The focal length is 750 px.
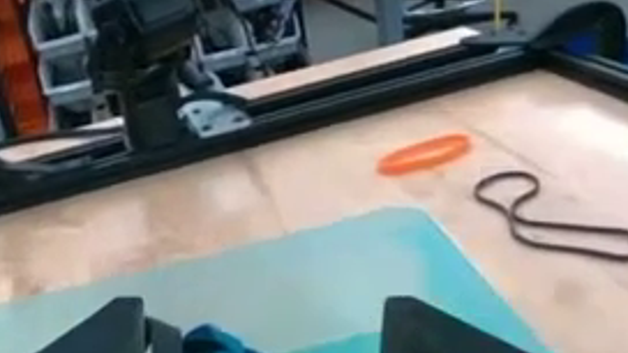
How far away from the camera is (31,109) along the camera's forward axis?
249.7 centimetres

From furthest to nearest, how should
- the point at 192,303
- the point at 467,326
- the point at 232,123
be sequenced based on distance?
the point at 232,123 → the point at 192,303 → the point at 467,326

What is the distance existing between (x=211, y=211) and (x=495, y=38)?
36.1 centimetres

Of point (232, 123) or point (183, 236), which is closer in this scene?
point (183, 236)

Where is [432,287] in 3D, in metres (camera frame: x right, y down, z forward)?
(0.058, 0.056, 0.393)

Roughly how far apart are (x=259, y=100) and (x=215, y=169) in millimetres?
112

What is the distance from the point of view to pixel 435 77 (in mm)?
719

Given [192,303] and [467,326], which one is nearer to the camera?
[467,326]

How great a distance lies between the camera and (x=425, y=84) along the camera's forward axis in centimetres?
71.7

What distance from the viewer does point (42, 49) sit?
87.94 inches

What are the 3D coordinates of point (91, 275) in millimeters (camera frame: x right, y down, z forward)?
(-158, 70, 510)

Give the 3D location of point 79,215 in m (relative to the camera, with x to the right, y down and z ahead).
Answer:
(-0.196, 0.033, 0.599)

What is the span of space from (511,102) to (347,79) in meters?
0.154

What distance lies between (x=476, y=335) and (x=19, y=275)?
0.493 meters

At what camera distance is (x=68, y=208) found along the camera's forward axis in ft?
2.023

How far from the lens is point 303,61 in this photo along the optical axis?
2393 mm

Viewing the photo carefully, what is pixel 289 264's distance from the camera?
1.272 ft

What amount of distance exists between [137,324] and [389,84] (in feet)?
2.092

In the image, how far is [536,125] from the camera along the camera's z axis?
629 mm

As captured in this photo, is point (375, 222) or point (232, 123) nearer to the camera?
point (375, 222)

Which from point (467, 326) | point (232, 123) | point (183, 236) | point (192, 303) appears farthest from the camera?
point (232, 123)

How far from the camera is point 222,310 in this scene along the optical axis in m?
0.384

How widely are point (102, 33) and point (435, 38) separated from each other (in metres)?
0.371
